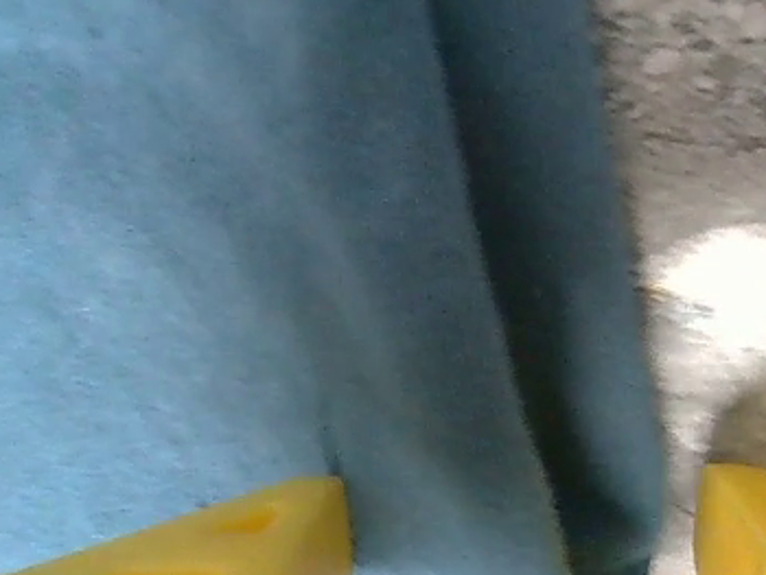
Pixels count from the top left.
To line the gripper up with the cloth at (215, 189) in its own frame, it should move 3.3 cm left and 3.3 cm up.
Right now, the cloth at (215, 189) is 4.8 cm from the gripper tips.
